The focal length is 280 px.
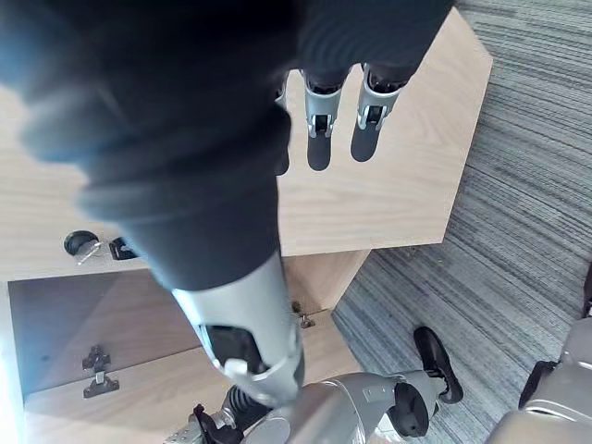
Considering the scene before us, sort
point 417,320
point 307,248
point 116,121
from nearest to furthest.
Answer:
point 116,121, point 307,248, point 417,320

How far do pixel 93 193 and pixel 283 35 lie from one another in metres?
0.055

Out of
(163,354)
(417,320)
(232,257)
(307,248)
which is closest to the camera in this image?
(232,257)

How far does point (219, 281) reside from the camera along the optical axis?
0.088m

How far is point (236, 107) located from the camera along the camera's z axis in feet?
0.213

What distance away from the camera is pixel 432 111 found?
0.545 metres

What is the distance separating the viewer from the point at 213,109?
6.3 cm

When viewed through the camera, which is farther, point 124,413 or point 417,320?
point 417,320

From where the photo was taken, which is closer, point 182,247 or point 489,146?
point 182,247

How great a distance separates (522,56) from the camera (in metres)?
0.620

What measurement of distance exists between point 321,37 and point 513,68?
0.823m

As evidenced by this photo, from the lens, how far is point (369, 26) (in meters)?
0.063

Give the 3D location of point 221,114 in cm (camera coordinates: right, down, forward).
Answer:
(-1.5, -2.7, 6.4)

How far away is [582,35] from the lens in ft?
1.772

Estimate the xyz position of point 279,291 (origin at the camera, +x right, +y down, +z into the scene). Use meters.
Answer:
(-0.003, 0.025, 0.118)

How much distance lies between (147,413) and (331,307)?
2.111ft

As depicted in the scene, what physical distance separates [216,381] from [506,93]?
94.1 centimetres

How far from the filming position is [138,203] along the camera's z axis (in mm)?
63

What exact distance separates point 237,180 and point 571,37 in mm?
858

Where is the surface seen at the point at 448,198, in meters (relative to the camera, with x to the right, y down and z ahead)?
(0.384, -0.082, 0.675)

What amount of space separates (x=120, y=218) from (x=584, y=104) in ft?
2.705

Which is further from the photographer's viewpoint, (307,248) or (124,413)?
(124,413)

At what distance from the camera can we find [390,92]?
0.112m
